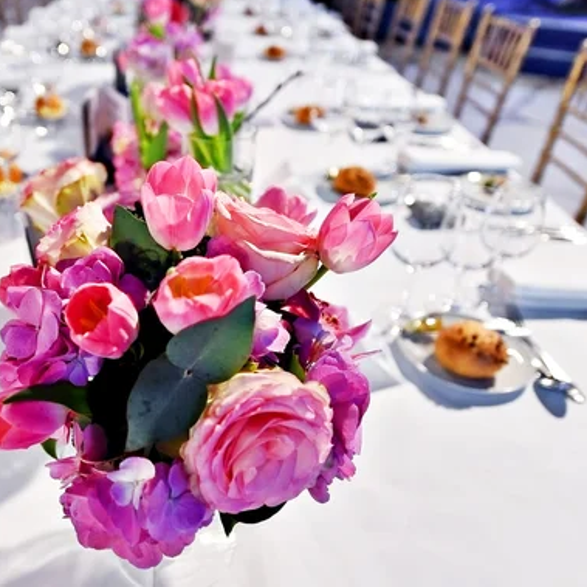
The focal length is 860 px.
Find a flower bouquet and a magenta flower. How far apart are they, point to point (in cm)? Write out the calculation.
Flower bouquet: at (183, 361), depth ≈ 55.8 cm
Magenta flower: at (343, 415), depth ≈ 59.1 cm
Offset across the image ≈ 11.7 cm
Depth offset = 59.1 - 55.8 = 3.3 cm
Distance = √(offset across the image² + depth offset²) = √(11.7² + 3.3²) = 12.2 cm
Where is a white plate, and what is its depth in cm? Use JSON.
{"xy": [466, 386], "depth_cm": 88.9}
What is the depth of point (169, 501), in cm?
56.8
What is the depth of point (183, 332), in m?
0.548
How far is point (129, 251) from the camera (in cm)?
60.8
